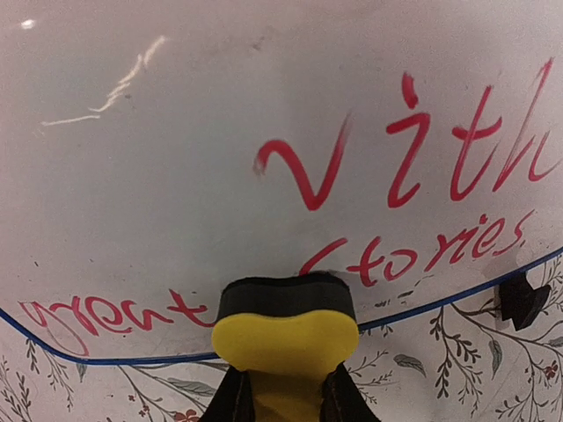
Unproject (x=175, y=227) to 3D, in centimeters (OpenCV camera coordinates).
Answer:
(-2.5, 0.4, 6.7)

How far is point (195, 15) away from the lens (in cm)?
3.9

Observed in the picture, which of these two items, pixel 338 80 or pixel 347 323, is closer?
pixel 338 80

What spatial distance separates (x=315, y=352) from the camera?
0.240 feet

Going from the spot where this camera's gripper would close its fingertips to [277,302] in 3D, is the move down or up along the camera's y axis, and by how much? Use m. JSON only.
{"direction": "up", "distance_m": 0.028}

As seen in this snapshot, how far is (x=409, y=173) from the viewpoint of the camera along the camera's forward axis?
0.066 metres

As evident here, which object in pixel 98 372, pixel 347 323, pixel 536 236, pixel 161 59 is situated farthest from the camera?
pixel 98 372

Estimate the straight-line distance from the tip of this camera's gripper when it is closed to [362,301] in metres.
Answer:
0.035

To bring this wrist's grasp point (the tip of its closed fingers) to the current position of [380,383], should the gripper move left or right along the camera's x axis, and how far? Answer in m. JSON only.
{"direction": "right", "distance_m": 0.050}

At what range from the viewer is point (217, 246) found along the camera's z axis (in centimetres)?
7.3

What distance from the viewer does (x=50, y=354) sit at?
12.7 cm

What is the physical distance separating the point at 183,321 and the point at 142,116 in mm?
72

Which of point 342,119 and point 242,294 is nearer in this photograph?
point 342,119

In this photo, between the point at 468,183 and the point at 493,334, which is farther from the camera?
the point at 493,334

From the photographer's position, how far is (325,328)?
7.1 centimetres

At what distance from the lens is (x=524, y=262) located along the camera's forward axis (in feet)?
0.378

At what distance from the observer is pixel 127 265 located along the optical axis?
0.239 ft

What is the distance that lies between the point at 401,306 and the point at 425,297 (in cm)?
1.1

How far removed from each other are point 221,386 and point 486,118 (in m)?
0.101

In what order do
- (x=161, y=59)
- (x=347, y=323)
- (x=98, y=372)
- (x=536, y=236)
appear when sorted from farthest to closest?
(x=98, y=372) > (x=536, y=236) > (x=347, y=323) > (x=161, y=59)

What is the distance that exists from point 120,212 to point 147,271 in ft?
0.071

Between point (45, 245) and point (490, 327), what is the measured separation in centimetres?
21.5

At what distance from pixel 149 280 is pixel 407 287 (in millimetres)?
88

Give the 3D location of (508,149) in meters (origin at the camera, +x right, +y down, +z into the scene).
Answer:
(0.062, -0.017, 0.066)

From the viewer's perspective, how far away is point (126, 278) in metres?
0.076

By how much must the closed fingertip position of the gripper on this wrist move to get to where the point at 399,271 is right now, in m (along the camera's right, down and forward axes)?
(0.038, -0.032, 0.000)

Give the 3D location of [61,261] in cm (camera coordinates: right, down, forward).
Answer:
(-6.3, 1.5, 6.9)
